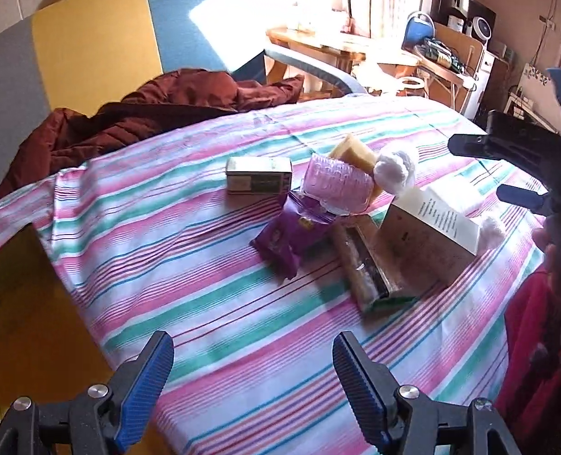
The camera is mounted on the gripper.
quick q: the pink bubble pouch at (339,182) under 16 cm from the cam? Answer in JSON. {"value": false}
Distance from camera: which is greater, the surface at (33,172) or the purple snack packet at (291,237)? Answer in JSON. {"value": "surface at (33,172)"}
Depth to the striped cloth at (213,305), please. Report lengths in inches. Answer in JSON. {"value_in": 8.6}
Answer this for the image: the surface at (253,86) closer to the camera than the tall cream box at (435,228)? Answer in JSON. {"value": false}
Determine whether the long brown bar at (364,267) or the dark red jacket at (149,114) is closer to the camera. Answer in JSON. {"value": "long brown bar"}
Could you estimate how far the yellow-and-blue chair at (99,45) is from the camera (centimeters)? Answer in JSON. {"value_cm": 58.9}
